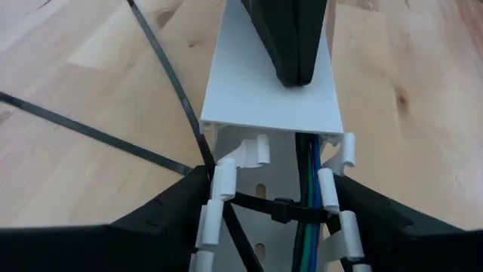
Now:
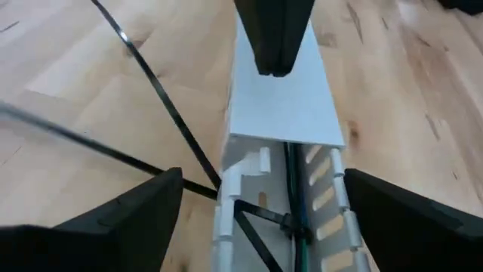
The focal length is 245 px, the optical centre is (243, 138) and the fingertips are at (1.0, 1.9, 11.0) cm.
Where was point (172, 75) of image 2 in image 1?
[207, 44]
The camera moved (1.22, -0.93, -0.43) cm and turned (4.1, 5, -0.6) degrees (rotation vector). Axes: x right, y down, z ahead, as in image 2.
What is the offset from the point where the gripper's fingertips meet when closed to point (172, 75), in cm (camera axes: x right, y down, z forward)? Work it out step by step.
Match in image 1: (207, 44)
Lens distortion: small
Without the rotation = (207, 44) rotated by (-4.1, -5, 0.6) degrees = (187, 62)
Disparity in x = 187 - 172 = 15 px
Pixels from centre = 187 - 243 = -56 px
Depth = (focal length * move right - pixels from centre * move ahead) / disparity = (245 * 1.22 - (-56) * (-0.43)) / 15 = (298.9 - 24.08) / 15 = 274.82 / 15 = 18.3 cm
Right of the camera = (x - centre x) * depth / focal length = (172 - 243) * 18.3 / 245 = -5.3 cm
Down from the camera = (y - centre y) * depth / focal length = (75 - 138) * 18.3 / 245 = -4.7 cm
From the fingertips = (right, down, depth) - fingertips = (-5.3, -4.7, 18.3) - (1.0, 1.9, 11.0) = (-6.3, -6.6, 7.3) cm
Would the fingertips close on that exact spot? no
